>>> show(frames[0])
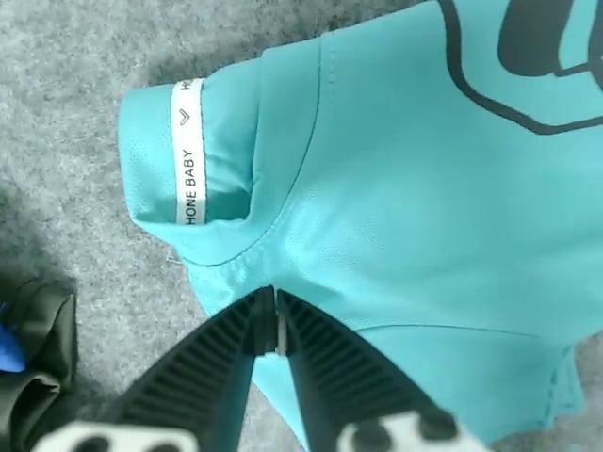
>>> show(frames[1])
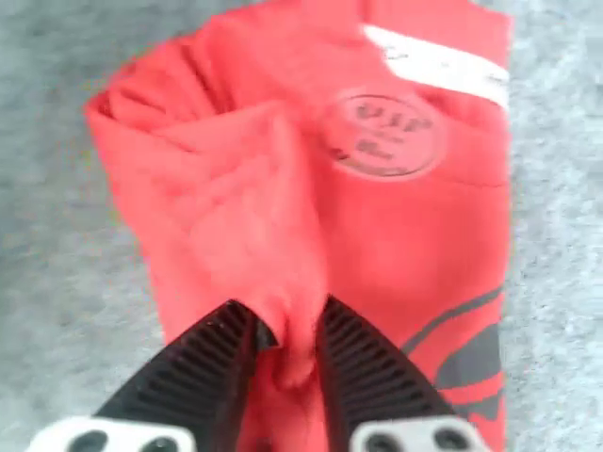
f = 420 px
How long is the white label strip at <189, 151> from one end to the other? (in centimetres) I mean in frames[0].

It's 4.9 centimeters long.

